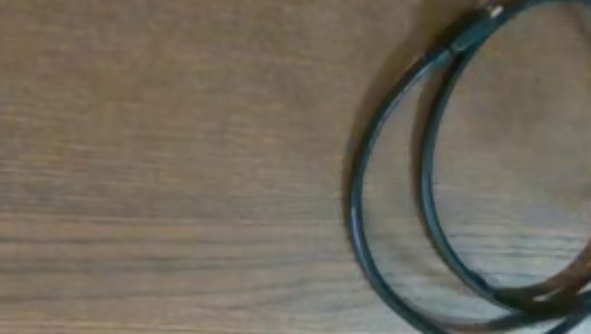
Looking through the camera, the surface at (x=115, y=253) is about 265 mm away.
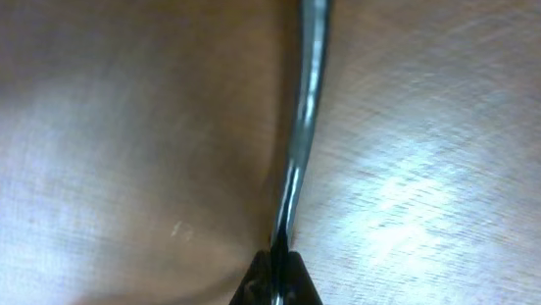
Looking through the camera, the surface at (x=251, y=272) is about 78 mm away.
